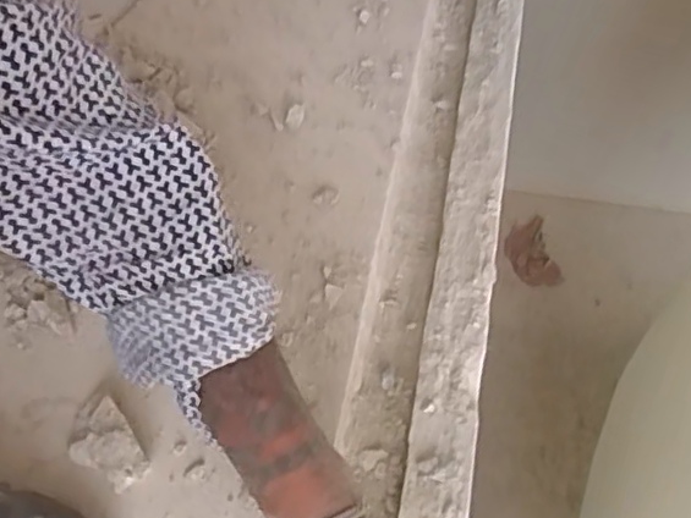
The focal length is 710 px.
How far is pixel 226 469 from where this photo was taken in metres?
0.503

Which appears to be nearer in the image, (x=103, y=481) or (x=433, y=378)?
(x=103, y=481)

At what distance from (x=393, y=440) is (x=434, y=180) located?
0.268 meters

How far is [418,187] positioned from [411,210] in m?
0.025

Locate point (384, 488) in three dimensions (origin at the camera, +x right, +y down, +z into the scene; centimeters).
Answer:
(3.1, 17.8, 55.7)

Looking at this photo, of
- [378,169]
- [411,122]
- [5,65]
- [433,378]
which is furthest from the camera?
[411,122]

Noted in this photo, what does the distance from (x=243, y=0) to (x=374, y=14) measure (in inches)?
5.49

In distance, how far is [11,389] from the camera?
1.763ft

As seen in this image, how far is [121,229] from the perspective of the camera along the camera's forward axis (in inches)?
14.29

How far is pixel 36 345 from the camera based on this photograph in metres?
0.560

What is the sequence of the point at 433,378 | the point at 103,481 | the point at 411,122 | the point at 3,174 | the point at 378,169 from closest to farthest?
the point at 3,174
the point at 103,481
the point at 433,378
the point at 378,169
the point at 411,122

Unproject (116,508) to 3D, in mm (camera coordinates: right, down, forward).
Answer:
(-155, 170, 492)

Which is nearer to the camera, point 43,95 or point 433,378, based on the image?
point 43,95

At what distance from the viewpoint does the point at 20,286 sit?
1.919 feet

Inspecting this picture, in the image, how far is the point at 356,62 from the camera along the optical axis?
0.715 metres

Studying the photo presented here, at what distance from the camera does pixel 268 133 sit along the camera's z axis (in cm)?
67.4

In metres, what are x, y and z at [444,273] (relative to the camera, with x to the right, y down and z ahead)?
(0.087, 0.012, 0.623)

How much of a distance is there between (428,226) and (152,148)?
0.370 m

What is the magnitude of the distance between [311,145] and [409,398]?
245 mm

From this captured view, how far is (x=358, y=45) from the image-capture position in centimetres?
73.4

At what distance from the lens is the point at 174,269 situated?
36.4 centimetres

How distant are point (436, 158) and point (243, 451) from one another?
43.4cm

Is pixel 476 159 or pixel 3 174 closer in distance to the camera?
pixel 3 174
